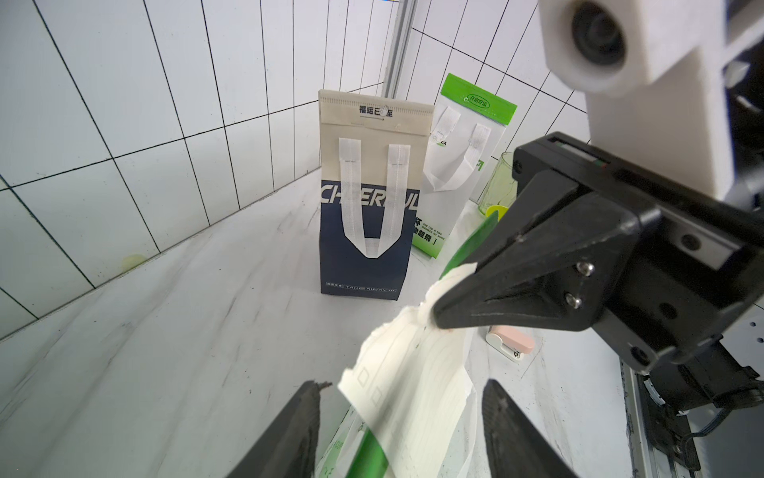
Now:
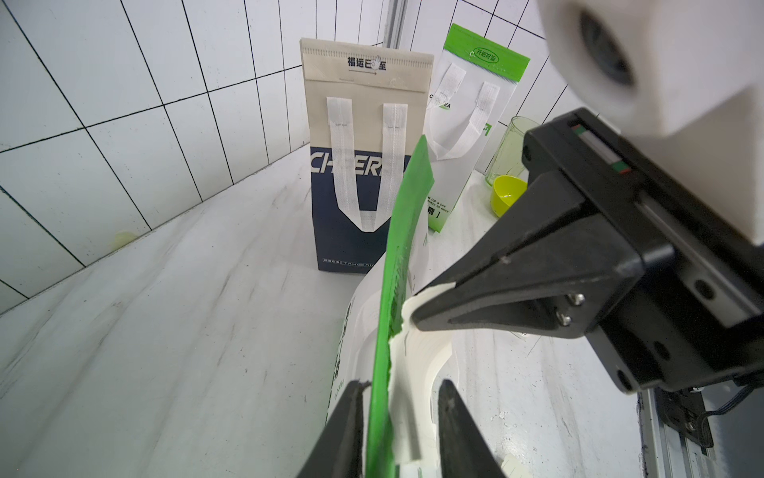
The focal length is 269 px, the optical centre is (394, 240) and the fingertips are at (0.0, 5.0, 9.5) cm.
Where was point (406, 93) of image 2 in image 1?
[410, 136]
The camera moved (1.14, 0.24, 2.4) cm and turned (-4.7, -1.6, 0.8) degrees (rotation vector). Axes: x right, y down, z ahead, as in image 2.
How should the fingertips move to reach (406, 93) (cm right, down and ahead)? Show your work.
Match in image 1: (410, 136)
Lens distortion: small, but non-square pixels can throw off triangulation
Depth ≈ 25.8 cm
Right of the camera ≈ 1.1 cm
Down from the camera ≈ -13.2 cm
From the fingertips = (right, down, depth) - fingertips = (1.1, -13.2, 25.8) - (0.0, 5.0, 9.5) = (1.1, -18.2, 16.3) cm
Between the fingers? no
